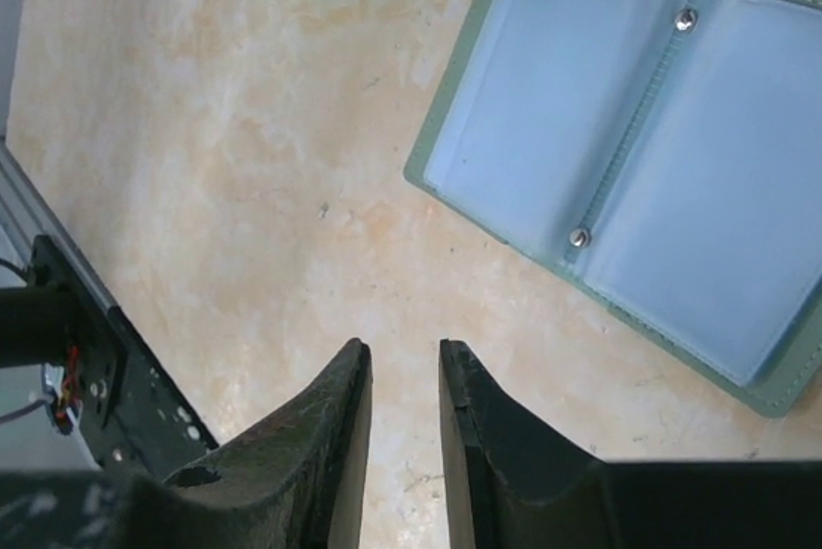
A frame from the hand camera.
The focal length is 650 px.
my fingertips and the card holder at x=700, y=133: how far apart? Report lengths in inches.

Approx. 4.4 inches.

